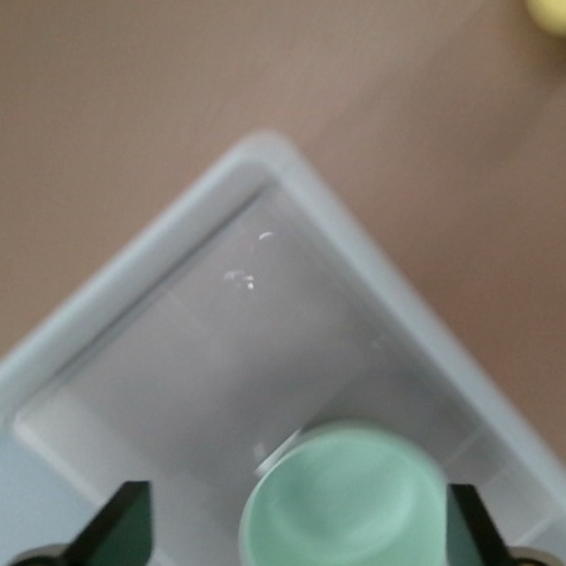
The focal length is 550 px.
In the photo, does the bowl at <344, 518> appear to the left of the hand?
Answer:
no
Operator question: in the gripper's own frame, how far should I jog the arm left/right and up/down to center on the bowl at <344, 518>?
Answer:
right by 0.6in / down by 4.2in
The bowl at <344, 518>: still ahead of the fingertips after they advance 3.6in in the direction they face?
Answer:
yes
